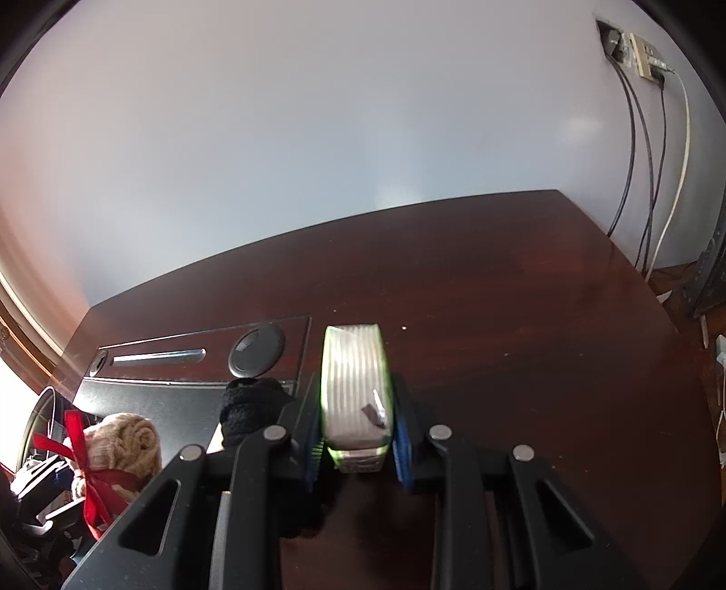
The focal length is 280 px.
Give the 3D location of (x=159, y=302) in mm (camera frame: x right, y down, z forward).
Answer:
(-334, -12, 391)

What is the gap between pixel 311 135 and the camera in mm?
295

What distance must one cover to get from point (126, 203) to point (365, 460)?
0.55 m

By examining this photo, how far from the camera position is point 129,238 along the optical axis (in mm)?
404

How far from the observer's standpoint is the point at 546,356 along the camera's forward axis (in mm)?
163

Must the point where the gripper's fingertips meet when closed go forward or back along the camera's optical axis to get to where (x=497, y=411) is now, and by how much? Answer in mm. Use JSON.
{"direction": "forward", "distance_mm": 21}

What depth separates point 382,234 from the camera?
325 millimetres

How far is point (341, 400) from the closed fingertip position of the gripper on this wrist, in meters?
0.04

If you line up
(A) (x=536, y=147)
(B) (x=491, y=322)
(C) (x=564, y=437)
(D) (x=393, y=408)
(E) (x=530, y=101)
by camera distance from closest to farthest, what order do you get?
(D) (x=393, y=408), (C) (x=564, y=437), (B) (x=491, y=322), (E) (x=530, y=101), (A) (x=536, y=147)

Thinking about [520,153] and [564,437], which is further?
[520,153]

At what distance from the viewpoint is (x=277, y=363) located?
0.750ft

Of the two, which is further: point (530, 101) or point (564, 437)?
point (530, 101)

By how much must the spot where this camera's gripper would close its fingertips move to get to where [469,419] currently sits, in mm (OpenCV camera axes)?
(70, 32, 25)

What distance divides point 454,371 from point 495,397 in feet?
0.11

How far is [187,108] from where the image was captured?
251 mm

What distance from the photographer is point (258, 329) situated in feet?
0.87

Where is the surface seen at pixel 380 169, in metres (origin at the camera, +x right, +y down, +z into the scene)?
(0.034, -0.180, 0.327)

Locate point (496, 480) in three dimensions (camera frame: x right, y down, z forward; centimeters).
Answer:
(4.2, 5.1, 6.3)

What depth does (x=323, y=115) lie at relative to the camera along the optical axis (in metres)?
0.28

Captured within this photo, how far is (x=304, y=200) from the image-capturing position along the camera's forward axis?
14.37 inches

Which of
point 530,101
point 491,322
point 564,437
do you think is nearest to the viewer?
point 564,437

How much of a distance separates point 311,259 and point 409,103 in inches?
9.00

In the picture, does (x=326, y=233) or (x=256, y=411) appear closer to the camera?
(x=256, y=411)

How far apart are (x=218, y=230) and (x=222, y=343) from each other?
0.23 metres

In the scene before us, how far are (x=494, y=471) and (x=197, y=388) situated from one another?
0.26 meters

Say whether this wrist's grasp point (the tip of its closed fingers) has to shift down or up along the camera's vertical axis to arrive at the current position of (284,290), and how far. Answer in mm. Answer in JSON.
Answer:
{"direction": "up", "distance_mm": 57}

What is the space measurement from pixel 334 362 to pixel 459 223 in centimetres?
26.7
